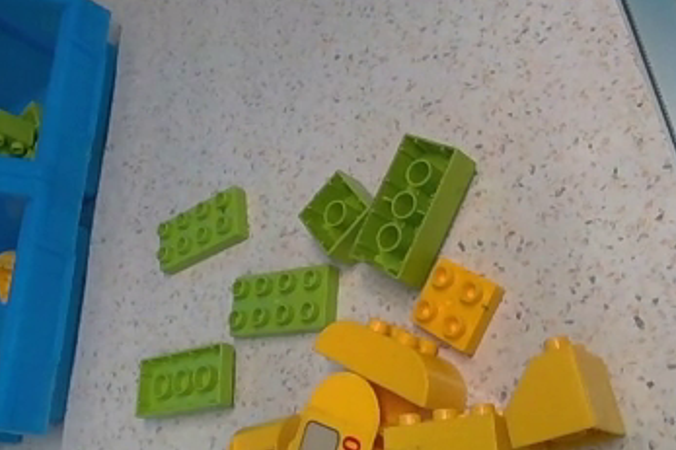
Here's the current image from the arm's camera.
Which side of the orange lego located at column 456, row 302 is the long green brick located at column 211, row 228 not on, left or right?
right
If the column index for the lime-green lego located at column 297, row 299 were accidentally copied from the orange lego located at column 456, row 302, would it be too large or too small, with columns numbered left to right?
too large
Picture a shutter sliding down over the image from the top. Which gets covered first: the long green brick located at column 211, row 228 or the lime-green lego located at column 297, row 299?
the long green brick
